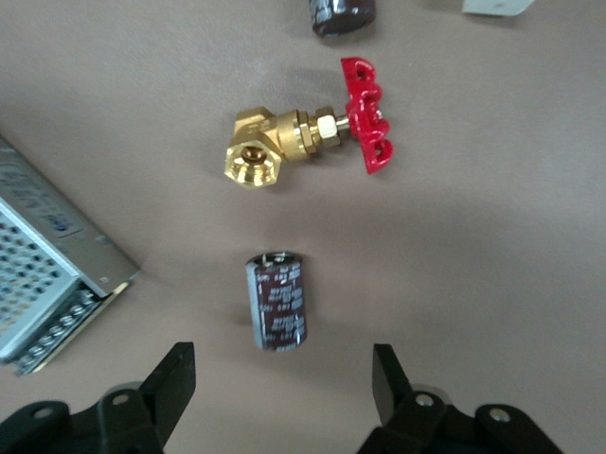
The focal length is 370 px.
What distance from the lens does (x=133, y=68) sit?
0.188 meters

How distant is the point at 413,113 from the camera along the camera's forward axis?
19.0 cm

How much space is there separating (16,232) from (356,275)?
17.3 cm

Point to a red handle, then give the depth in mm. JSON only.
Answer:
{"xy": [363, 111], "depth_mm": 146}

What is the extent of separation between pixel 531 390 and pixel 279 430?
161mm

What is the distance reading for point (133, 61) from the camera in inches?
7.36

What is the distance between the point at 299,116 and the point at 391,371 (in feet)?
0.375

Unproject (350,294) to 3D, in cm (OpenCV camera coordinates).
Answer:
(2.6, 3.7, 21.4)

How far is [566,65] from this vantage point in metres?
0.183

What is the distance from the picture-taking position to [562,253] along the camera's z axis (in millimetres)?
206

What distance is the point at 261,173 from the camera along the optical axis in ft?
0.548

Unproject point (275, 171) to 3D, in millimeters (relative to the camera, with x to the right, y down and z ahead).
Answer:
(-14, -27, 167)

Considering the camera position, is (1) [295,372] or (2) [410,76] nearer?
(2) [410,76]

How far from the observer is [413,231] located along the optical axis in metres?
0.205

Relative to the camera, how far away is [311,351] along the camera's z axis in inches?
8.80

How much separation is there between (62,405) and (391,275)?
0.530ft

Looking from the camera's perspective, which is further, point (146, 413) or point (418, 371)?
point (418, 371)

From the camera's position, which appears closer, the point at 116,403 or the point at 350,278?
the point at 116,403

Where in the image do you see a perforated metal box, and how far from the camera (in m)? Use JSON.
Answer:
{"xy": [48, 274], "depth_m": 0.177}
